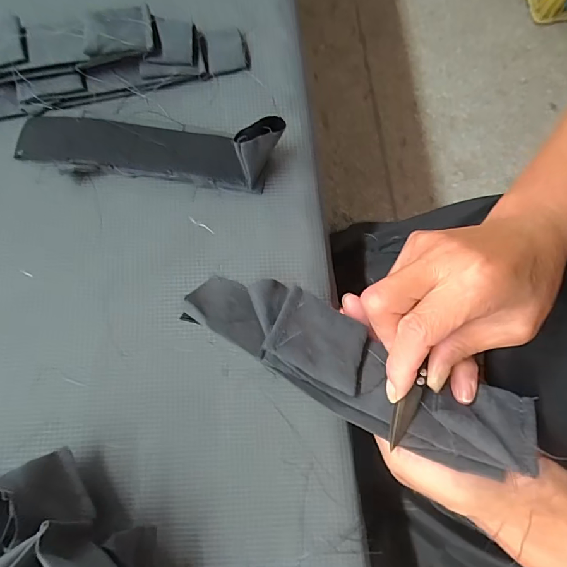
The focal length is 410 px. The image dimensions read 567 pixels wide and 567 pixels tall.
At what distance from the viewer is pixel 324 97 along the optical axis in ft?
4.280

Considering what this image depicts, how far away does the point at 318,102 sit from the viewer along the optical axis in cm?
129.8

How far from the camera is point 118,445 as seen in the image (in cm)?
27.3

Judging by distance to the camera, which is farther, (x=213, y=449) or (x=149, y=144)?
(x=149, y=144)

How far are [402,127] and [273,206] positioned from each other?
1.122 metres

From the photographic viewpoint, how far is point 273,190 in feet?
1.053

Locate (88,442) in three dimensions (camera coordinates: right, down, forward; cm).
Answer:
(-12.9, 10.5, 27.3)

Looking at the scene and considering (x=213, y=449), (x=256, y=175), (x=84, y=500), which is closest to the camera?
(x=84, y=500)

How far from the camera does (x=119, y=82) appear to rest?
13.45 inches

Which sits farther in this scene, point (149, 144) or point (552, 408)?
point (149, 144)

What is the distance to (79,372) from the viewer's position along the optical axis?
0.286 metres

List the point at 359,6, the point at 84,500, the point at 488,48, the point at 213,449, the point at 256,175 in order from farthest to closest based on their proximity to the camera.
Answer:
1. the point at 359,6
2. the point at 488,48
3. the point at 256,175
4. the point at 213,449
5. the point at 84,500

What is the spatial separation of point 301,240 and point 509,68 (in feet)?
4.401

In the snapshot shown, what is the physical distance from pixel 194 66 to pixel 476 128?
45.28 inches

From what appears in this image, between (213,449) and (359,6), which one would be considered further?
(359,6)

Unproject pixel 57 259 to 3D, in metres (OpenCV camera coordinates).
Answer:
(-0.167, -0.018, 0.307)

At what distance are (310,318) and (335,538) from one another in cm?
14.7

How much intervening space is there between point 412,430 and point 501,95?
136.2cm

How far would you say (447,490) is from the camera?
204 mm

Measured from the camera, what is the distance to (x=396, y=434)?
0.683 feet

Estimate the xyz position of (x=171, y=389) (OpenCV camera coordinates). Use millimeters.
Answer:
(-77, 73, 284)

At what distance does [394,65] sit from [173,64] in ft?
3.971

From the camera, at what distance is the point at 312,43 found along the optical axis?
139.7cm
